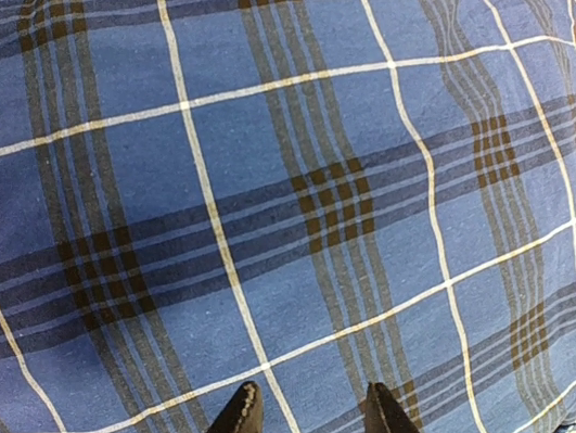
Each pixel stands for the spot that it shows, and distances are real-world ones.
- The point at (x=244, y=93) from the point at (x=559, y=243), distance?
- 21.3 centimeters
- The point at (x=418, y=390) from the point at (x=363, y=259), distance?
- 8.4 centimeters
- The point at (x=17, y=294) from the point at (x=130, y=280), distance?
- 5.1 centimeters
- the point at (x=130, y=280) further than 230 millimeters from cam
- no
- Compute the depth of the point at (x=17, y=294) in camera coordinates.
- 12.1 centimeters
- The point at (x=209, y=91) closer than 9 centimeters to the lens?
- no
